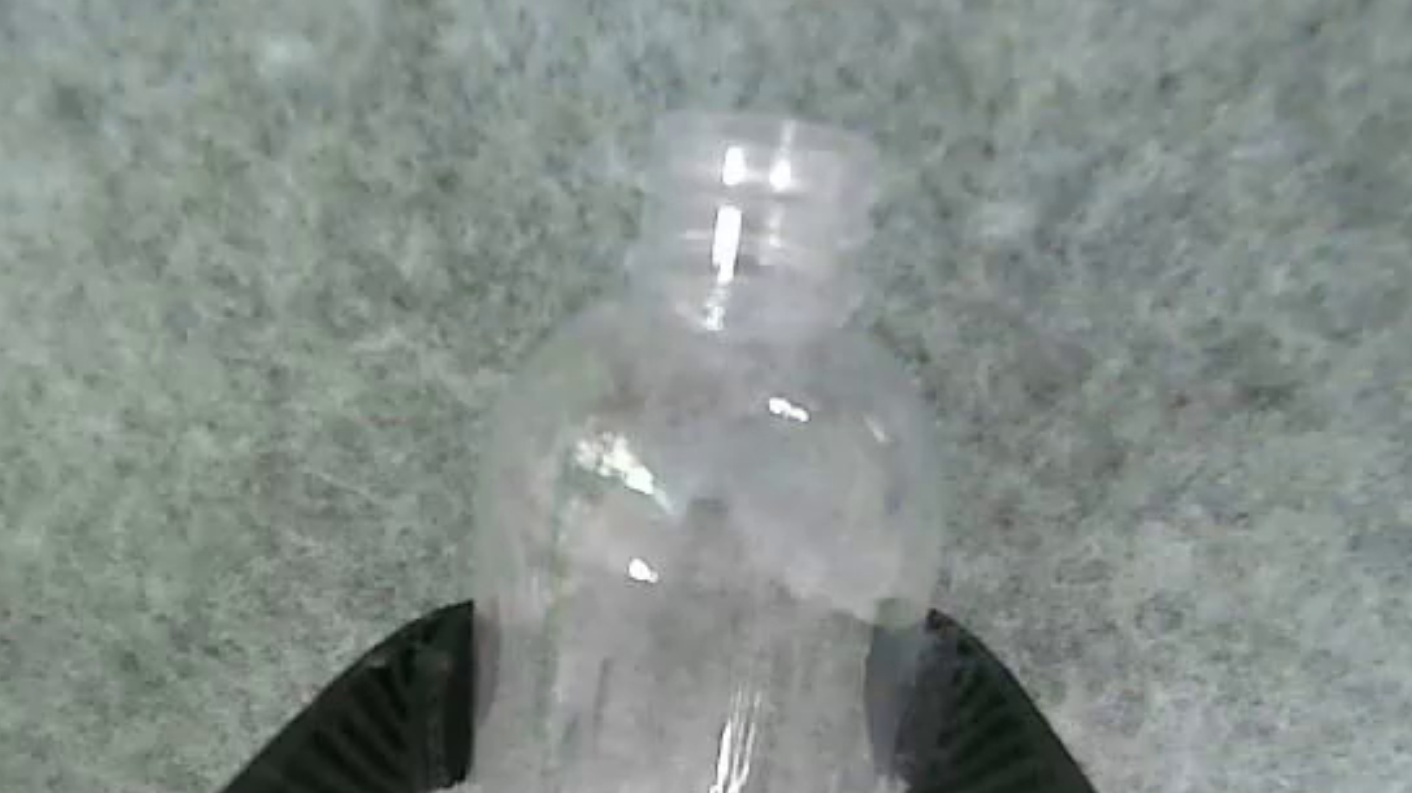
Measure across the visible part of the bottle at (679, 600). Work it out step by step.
Physical span ≈ 4.7 cm
Edges: (477, 589), (921, 614)
Span in pixels = √((921 - 477)² + (614 - 589)²) = 445 px
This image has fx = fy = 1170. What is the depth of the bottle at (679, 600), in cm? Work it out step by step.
Distance = focal length · physical span / span in pixels = 1170 · 4.7 / 445 = 12.4 cm
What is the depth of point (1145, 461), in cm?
12.3
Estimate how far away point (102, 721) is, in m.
0.140
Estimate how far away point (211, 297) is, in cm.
11.8
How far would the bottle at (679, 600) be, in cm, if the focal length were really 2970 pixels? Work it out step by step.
Distance = focal length · physical span / span in pixels = 2970 · 4.7 / 445 = 31.4 cm
